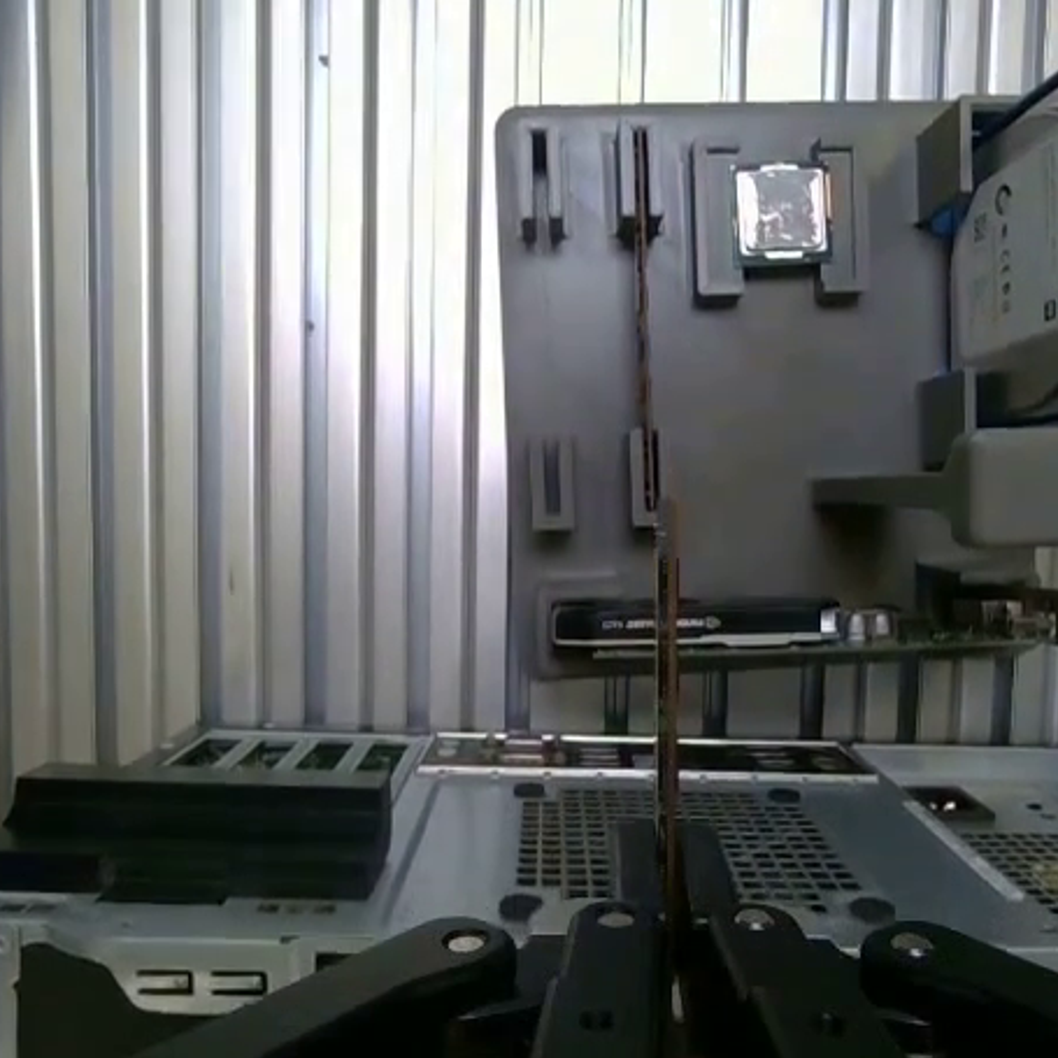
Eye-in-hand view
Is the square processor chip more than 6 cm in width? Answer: No
